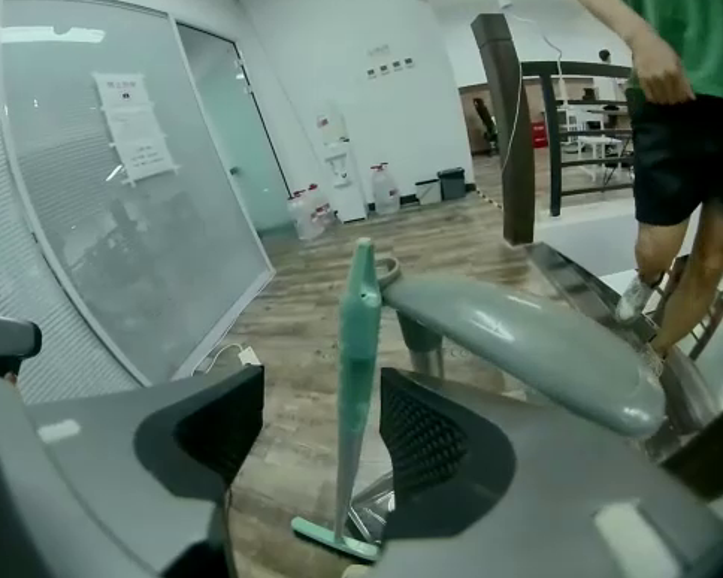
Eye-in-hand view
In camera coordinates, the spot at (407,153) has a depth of 2.1 m.
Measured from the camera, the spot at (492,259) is 1.3 m away.
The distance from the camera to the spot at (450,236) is 1.6 m.
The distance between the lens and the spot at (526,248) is 1.3 m.
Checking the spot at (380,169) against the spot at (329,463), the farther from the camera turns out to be the spot at (380,169).
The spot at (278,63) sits 1.6 m from the camera.
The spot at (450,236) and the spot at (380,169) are 1.1 m apart.
